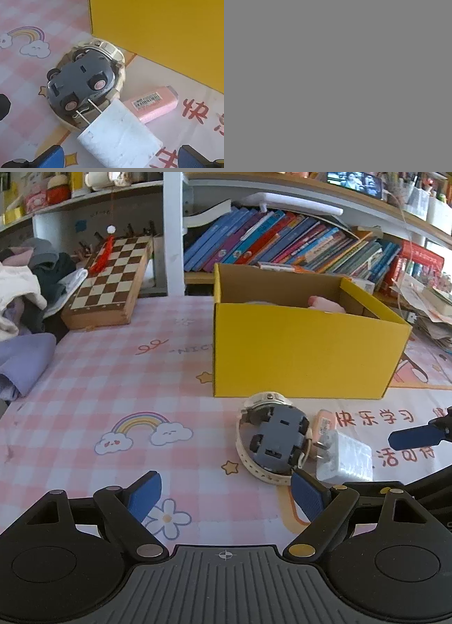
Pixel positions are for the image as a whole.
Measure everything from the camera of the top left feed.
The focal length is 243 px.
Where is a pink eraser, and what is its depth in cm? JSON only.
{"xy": [154, 103], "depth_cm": 22.1}
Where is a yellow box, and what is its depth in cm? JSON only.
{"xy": [193, 28], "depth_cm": 21.5}
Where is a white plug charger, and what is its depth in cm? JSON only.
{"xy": [121, 142], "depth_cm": 17.4}
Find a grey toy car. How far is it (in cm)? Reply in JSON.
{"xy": [80, 83], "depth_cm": 20.1}
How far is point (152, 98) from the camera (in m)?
0.22
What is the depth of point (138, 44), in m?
0.27
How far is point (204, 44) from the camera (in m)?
0.22
